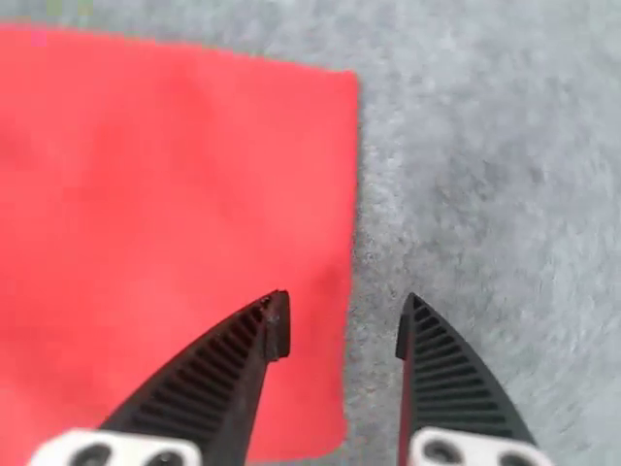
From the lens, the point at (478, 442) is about 72 millimeters away.
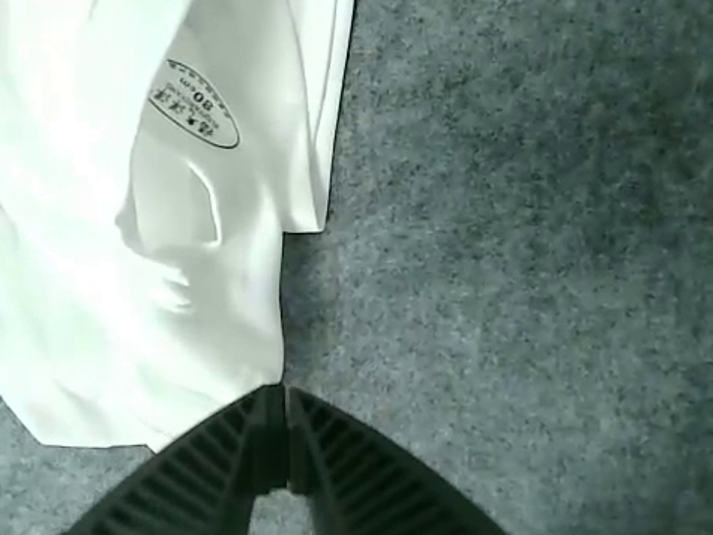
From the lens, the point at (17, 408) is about 187 millimeters away.
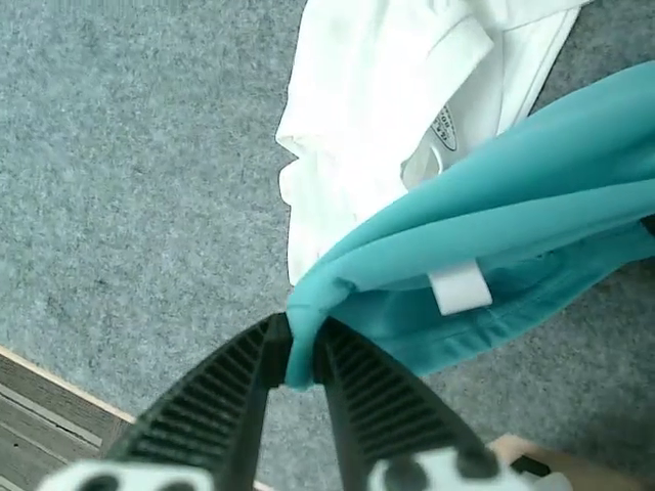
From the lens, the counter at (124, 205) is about 309 millimeters away.
